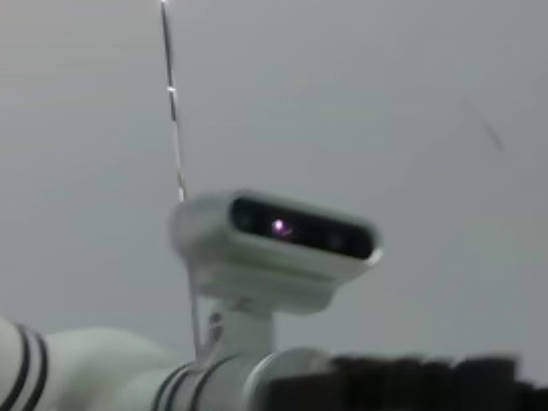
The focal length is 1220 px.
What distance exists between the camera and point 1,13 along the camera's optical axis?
0.849 m

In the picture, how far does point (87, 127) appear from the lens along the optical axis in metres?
0.848

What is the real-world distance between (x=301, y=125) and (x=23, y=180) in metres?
0.199

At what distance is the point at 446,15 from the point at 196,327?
296 millimetres

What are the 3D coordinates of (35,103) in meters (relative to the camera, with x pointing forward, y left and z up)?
(0.844, 0.163, 0.069)

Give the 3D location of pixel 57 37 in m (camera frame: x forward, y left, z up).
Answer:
(0.854, 0.149, 0.115)

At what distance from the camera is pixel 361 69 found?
0.894 metres

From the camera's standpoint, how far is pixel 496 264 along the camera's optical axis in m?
0.892

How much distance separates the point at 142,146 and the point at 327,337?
18.7cm

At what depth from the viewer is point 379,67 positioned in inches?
35.33

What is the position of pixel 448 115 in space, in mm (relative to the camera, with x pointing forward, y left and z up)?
(902, -127, 65)

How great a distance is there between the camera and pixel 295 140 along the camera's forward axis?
877 mm

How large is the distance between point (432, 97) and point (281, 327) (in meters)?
0.203

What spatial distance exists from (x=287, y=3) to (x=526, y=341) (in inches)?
11.82

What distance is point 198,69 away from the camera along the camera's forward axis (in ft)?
2.857

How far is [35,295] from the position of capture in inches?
32.39

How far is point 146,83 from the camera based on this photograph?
33.91 inches

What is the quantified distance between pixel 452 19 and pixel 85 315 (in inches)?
13.58
